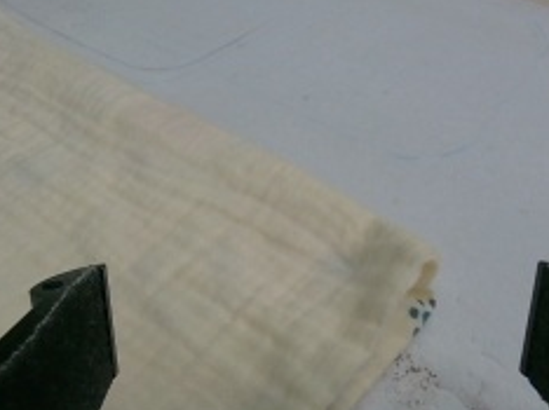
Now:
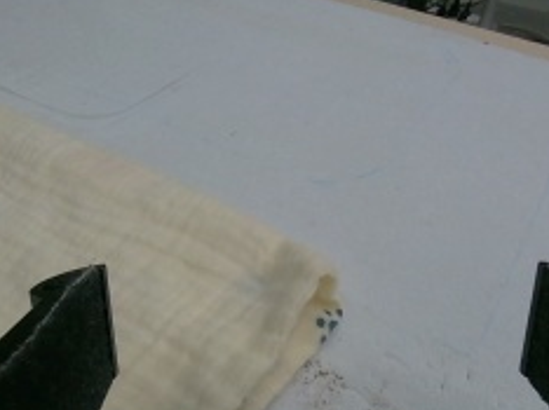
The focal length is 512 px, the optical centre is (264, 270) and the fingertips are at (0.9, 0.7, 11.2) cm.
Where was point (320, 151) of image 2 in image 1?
[404, 123]
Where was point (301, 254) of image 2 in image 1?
[398, 235]
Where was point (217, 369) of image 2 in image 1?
[306, 357]
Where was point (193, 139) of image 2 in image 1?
[268, 100]
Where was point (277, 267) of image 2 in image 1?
[368, 247]
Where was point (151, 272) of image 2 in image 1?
[227, 244]
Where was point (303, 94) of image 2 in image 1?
[382, 60]
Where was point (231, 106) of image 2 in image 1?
[305, 68]
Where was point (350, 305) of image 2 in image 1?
[443, 295]
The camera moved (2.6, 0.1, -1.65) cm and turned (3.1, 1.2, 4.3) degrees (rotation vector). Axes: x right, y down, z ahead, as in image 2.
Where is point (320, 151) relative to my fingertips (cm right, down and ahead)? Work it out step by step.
Match in image 1: (404, 123)
Lens distortion: small
Corrected for the turn = (404, 123) rotated by (-3.1, -1.2, -4.3) degrees = (380, 144)
Disparity in x = 380 − 320 = 60 px
Pixels from centre = 380 − 264 = 116 px
Depth = (focal length × move right − pixels from centre × move ahead) / disparity = (512 × 2.6 − 116 × (-1.65)) / 60 = (1331.2 − (-191.4)) / 60 = 1522.6 / 60 = 25.4 cm
Right of the camera = (x − centre x) × depth / focal length = (320 − 264) × 25.4 / 512 = 2.8 cm
Down from the camera = (y − centre y) × depth / focal length = (151 − 270) × 25.4 / 512 = -5.9 cm
From the fingertips = (right, down, depth) − fingertips = (2.8, -5.9, 25.4) − (0.9, 0.7, 11.2) = (1.9, -6.6, 14.2) cm
Between the fingers? no
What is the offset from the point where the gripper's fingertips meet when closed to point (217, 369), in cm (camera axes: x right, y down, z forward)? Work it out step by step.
Match in image 1: (306, 357)
Lens distortion: small
Corrected for the turn = (306, 357) rotated by (-3.1, -1.2, -4.3) degrees = (303, 383)
Disparity in x = 303 − 217 = 86 px
Pixels from centre = 303 − 264 = 39 px
Depth = (focal length × move right − pixels from centre × move ahead) / disparity = (512 × 2.6 − 39 × (-1.65)) / 86 = (1331.2 − (-64.35)) / 86 = 1395.55 / 86 = 16.2 cm
Right of the camera = (x − centre x) × depth / focal length = (217 − 264) × 16.2 / 512 = -1.5 cm
Down from the camera = (y − centre y) × depth / focal length = (369 − 270) × 16.2 / 512 = 3.1 cm
From the fingertips = (right, down, depth) − fingertips = (-1.5, 3.1, 16.2) − (0.9, 0.7, 11.2) = (-2.4, 2.4, 5.0) cm
Between the fingers? no
